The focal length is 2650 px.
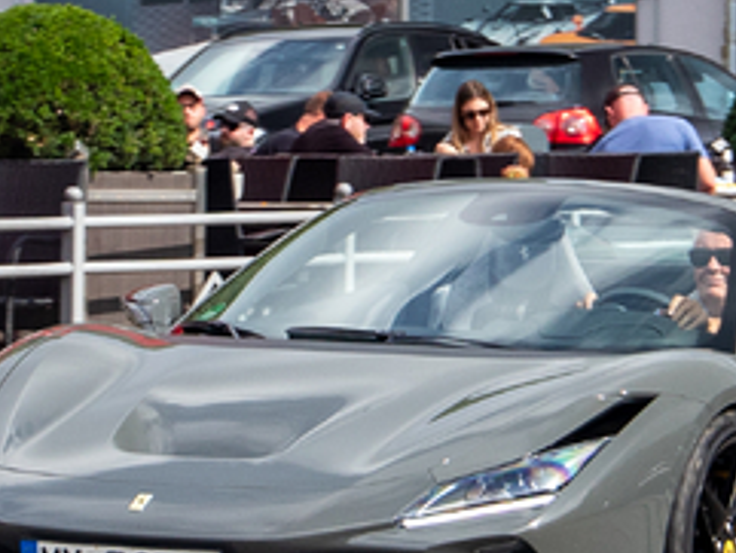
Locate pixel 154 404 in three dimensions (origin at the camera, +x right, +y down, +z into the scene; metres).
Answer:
(-0.51, 0.31, 6.39)

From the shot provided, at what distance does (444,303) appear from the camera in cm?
692

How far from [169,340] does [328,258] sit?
0.63 m

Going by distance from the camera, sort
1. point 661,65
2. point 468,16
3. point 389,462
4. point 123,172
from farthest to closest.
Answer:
point 468,16 > point 661,65 > point 123,172 > point 389,462

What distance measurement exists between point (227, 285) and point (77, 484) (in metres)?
1.45

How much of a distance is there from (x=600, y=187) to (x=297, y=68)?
1445cm

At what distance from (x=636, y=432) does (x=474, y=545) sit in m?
0.57

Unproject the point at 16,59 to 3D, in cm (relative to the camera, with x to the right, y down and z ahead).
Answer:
(-170, -105, 1301)

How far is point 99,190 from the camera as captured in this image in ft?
42.0

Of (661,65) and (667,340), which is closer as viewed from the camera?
(667,340)

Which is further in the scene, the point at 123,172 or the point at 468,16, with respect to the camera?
the point at 468,16

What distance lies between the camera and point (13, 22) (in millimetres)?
13220

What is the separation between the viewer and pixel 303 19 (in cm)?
4267

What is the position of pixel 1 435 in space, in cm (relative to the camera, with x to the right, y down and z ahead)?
(-88, 38, 641)

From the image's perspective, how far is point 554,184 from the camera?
24.0ft

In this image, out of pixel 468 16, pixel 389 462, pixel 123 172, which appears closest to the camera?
pixel 389 462

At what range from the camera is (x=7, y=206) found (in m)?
12.3

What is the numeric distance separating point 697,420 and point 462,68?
46.3ft

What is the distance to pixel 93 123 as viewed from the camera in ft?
42.7

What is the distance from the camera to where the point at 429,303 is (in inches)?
273

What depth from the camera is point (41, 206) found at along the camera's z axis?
12.2m

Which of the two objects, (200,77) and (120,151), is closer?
(120,151)

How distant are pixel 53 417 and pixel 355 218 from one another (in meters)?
1.34
